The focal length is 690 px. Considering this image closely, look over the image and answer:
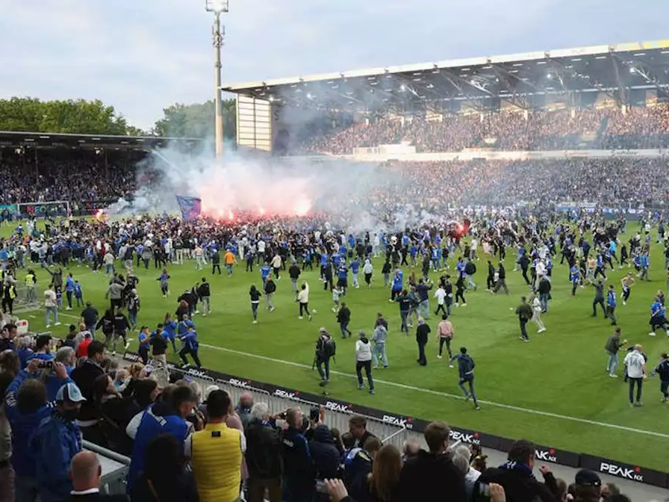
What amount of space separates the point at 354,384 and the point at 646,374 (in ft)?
20.4

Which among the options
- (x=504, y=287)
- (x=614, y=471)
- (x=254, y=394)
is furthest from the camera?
(x=504, y=287)

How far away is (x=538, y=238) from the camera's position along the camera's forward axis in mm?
32312

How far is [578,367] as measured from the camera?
15778 millimetres

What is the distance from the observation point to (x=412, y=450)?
20.1ft

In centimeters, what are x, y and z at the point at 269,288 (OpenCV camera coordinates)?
(-205, 119, 2186)

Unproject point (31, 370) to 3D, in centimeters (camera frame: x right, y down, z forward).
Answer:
(-312, 123, 736)

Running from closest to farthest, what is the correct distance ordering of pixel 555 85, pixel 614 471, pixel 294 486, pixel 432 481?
1. pixel 432 481
2. pixel 294 486
3. pixel 614 471
4. pixel 555 85

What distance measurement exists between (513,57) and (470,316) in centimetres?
3812

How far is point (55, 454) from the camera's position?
5.28m

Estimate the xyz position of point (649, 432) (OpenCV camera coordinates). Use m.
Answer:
(5.76, 3.32, 12.16)

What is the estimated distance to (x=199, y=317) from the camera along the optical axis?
73.3ft

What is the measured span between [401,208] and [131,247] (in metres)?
20.9

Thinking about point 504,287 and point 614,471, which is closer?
point 614,471

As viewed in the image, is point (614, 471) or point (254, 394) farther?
point (254, 394)

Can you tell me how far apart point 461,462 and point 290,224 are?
113ft

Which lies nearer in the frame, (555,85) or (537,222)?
(537,222)

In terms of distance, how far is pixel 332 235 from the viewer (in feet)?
106

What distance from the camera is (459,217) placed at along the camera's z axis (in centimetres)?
4422

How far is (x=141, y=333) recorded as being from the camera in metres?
16.3

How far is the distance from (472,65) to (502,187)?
10657 millimetres

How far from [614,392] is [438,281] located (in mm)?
12900

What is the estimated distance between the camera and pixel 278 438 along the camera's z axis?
6.49 metres
